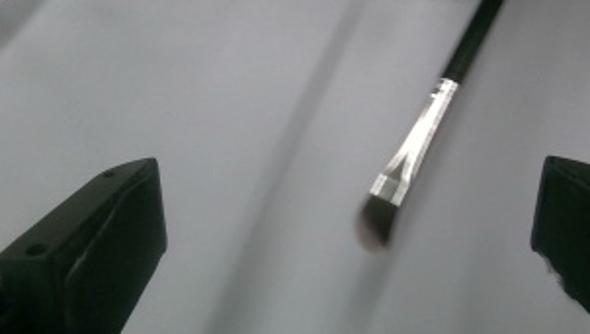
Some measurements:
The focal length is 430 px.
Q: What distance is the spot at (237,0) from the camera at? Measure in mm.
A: 208
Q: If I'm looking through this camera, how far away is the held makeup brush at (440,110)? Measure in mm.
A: 197
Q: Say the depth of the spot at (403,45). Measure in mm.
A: 208
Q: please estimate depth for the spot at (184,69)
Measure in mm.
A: 194
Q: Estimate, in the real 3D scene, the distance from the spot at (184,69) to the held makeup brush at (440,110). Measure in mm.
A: 121
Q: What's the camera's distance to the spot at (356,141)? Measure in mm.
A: 189
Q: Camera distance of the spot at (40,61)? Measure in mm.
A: 190
